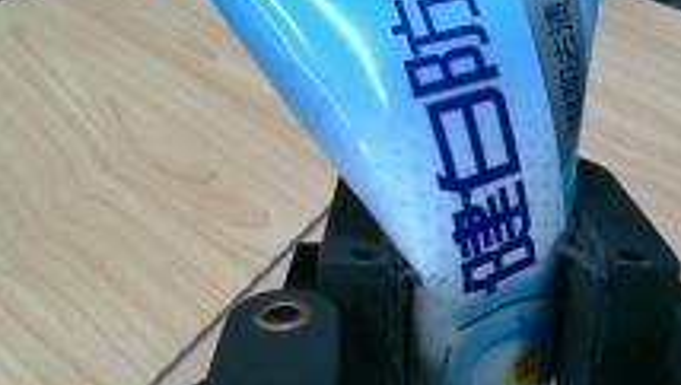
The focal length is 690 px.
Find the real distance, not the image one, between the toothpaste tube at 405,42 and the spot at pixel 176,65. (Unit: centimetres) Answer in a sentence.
Measured in 3D, the distance from the toothpaste tube at 405,42 to the spot at pixel 176,65 is 34.7 cm.

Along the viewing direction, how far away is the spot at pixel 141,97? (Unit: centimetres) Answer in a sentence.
The spot at pixel 141,97 is at a depth of 39.6 cm.

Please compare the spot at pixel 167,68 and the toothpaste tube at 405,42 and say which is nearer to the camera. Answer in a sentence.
Out of the spot at pixel 167,68 and the toothpaste tube at 405,42, closest to the camera is the toothpaste tube at 405,42.

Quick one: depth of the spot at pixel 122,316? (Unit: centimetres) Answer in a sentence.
The depth of the spot at pixel 122,316 is 30.7 cm.

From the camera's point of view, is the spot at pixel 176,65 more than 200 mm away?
Yes.

